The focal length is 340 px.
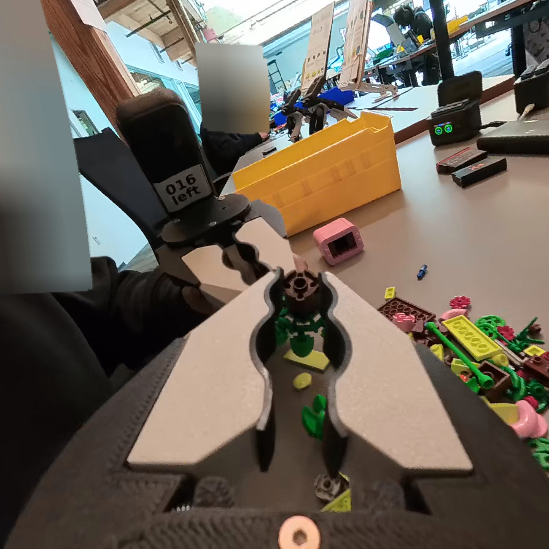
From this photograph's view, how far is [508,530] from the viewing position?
48 millimetres

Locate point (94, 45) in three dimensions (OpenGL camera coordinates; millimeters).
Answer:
(-796, 1006, -1707)

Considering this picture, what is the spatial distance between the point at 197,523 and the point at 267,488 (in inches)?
6.94

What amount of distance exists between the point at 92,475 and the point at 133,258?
5.032m

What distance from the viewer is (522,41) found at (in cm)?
259.7

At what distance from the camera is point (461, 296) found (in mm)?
255

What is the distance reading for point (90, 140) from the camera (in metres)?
1.382

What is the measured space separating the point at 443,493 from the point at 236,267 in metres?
0.222

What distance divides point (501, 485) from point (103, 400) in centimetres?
34.3

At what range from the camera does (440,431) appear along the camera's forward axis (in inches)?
2.54

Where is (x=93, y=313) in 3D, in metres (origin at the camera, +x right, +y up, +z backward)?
(-0.201, -0.049, -0.397)

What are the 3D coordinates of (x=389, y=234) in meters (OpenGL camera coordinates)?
(0.142, 0.045, -0.413)

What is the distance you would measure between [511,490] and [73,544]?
0.073 metres

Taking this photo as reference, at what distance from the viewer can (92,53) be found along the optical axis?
67.74 inches

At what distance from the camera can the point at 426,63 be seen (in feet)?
13.636

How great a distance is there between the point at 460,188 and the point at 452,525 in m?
0.462

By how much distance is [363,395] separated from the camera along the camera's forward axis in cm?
7.4

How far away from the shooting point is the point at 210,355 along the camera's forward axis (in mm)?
89
